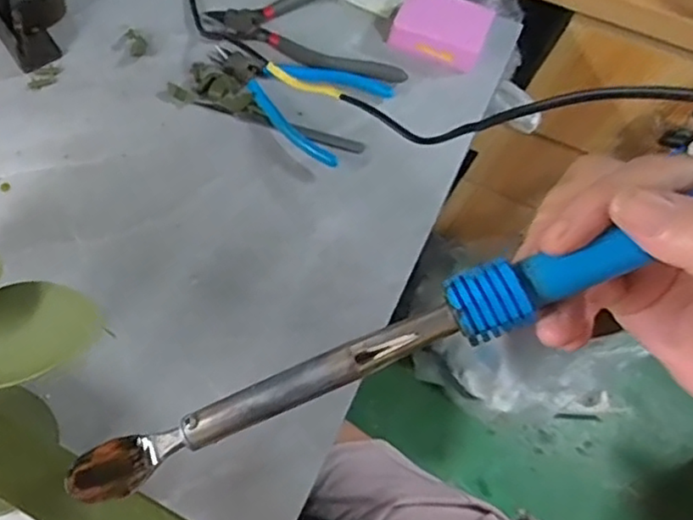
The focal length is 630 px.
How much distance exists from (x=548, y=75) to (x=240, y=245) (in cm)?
43.7

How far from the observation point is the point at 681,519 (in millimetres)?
1206

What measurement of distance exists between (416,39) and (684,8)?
0.258 m

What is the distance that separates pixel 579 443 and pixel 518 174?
581 millimetres

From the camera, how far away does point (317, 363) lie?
253 millimetres

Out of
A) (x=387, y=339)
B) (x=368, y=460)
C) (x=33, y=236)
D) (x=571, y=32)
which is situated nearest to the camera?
(x=387, y=339)

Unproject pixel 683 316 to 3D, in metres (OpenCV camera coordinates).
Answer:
(0.128, 0.022, 0.284)

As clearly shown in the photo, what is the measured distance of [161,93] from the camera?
0.500 metres

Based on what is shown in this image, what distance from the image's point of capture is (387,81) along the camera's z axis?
1.782ft

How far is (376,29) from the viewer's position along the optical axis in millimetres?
581

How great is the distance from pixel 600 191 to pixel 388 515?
386mm

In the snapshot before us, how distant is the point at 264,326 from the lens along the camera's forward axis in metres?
0.429

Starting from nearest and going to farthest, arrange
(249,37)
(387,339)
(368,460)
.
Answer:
(387,339), (249,37), (368,460)

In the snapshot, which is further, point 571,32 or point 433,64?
point 571,32

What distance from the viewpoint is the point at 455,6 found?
55.9cm

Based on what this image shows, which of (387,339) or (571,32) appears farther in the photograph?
(571,32)

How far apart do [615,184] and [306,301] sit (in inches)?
9.65

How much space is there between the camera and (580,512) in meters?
1.202

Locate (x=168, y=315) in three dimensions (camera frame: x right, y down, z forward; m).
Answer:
(-0.123, 0.038, 0.414)

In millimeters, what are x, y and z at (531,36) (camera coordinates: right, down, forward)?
(182, -232, 702)

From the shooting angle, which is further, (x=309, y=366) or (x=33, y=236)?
(x=33, y=236)

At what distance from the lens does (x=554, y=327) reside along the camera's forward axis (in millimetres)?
243
